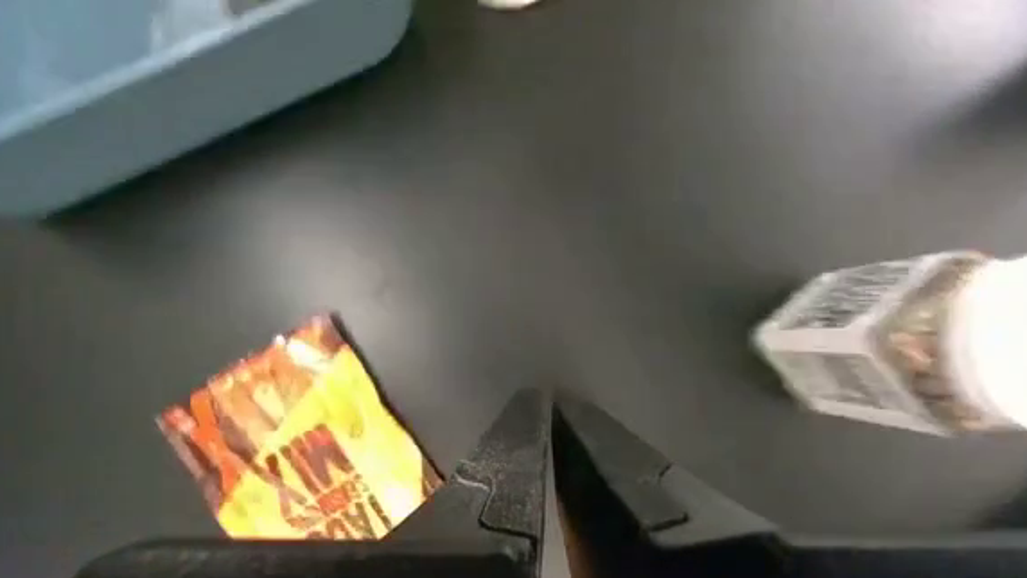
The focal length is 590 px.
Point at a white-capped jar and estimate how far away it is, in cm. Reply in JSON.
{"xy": [938, 341], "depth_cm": 15.0}
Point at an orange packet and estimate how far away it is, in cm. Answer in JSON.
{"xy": [300, 447], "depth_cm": 21.2}
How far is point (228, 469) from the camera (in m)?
0.21
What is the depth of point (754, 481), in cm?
23.7
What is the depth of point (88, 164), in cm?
17.3
